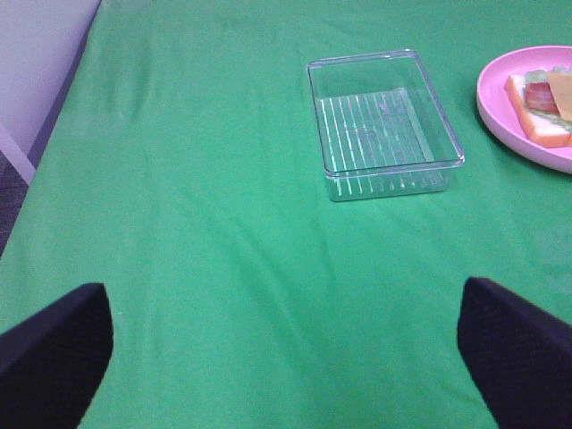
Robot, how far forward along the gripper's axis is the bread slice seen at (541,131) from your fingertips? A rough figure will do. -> I'd say 35 centimetres.
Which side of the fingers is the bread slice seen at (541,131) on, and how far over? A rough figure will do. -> My estimate is 27 centimetres to the right.
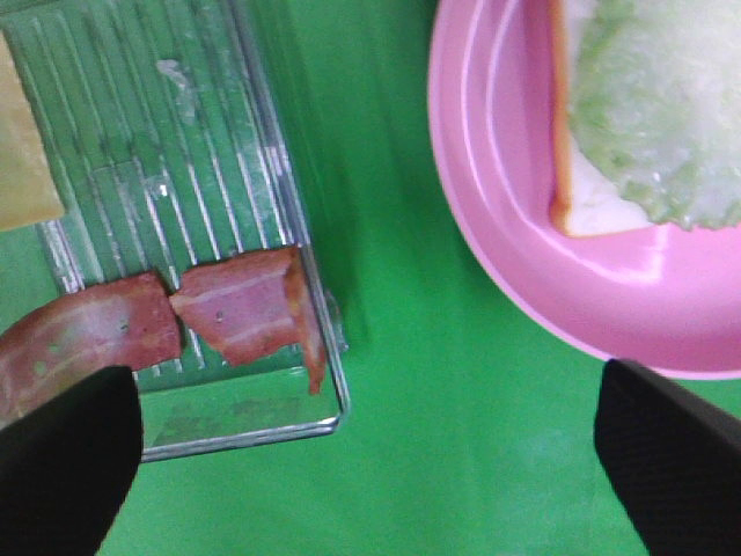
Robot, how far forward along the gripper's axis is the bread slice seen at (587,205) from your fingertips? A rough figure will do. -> I'd say 11 centimetres.
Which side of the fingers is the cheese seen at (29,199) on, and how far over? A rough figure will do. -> My estimate is 14 centimetres to the left.
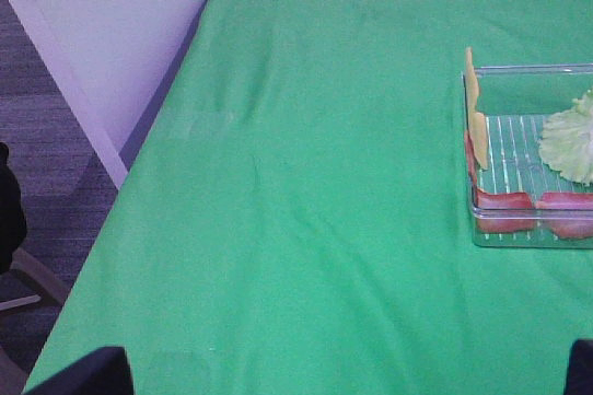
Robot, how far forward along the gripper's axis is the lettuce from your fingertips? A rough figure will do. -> I'd say 38 centimetres.
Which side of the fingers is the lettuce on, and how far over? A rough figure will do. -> My estimate is 22 centimetres to the right.
